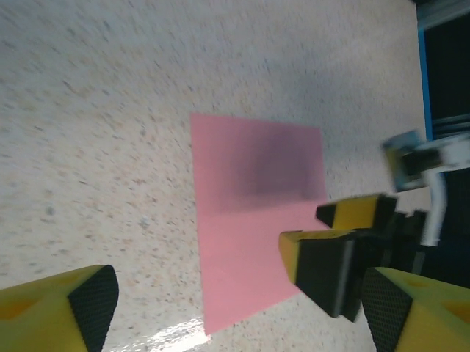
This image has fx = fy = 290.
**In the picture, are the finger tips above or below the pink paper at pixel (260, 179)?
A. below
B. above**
A

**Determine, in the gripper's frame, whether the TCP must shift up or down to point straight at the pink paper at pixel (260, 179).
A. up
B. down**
B

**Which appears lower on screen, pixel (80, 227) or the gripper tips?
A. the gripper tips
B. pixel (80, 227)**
A

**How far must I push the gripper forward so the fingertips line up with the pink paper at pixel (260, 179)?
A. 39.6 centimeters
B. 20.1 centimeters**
B

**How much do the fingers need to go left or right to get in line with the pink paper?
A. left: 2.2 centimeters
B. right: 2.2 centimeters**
B

